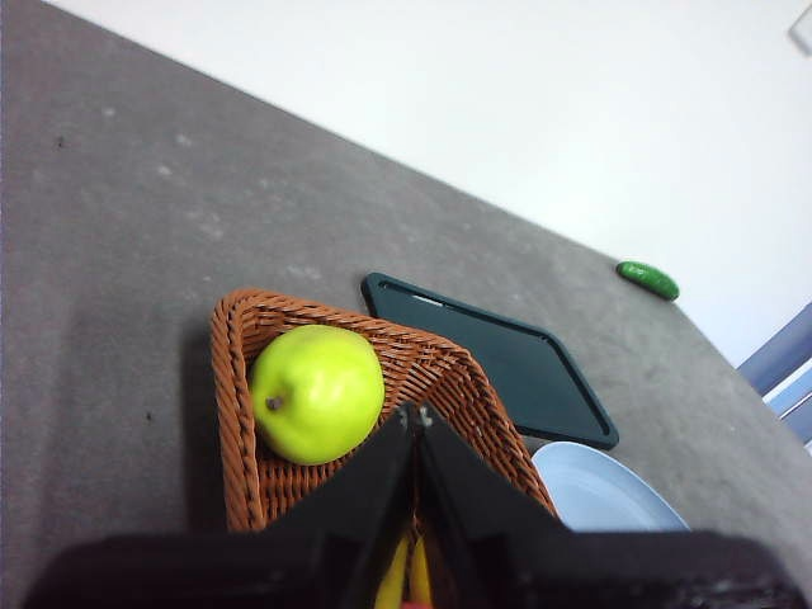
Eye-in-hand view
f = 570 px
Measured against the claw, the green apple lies left.
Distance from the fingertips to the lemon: 2.8 cm.
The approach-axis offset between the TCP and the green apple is 14.3 cm.
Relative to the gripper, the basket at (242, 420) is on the left.
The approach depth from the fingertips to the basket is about 11.6 cm.
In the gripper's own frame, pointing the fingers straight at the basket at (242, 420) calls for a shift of 7.7 cm to the left and 6.6 cm down.
